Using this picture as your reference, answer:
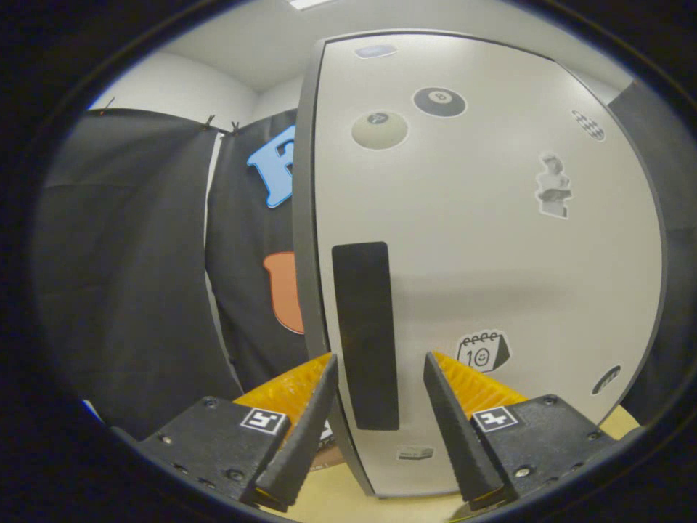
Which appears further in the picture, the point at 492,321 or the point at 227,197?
the point at 227,197

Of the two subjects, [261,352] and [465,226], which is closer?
[465,226]

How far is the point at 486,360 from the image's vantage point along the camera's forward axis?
0.139 metres

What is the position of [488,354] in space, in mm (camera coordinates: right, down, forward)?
(100, 78, 139)

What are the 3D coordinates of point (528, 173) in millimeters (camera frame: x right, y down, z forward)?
(131, -79, 128)

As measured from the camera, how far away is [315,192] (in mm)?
175

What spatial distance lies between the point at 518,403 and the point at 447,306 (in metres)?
0.093

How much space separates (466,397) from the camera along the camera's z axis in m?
0.084

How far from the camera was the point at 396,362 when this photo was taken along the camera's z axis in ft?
0.507

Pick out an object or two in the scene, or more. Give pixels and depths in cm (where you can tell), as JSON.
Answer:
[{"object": "cabinet door", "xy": [484, 254], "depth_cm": 14.0}, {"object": "cloth wall", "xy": [121, 276]}]

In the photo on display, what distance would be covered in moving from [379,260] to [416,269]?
0.084 ft

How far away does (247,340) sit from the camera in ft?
3.151

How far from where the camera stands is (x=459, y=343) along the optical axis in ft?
0.473

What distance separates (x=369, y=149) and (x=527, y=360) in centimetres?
22.4

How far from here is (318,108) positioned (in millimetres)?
177

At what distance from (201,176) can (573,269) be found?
1.385m

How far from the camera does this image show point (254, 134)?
91.6cm
